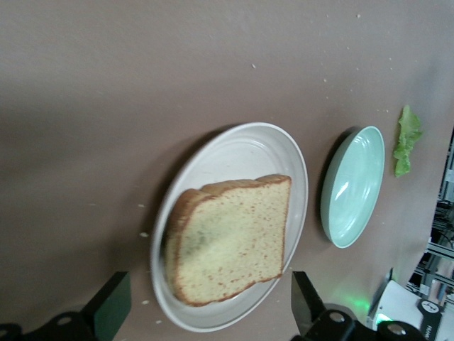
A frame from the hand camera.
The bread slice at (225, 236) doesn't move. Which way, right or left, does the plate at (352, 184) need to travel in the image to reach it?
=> left
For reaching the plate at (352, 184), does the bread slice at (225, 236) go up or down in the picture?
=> up
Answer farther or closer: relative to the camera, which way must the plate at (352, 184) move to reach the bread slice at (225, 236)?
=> closer
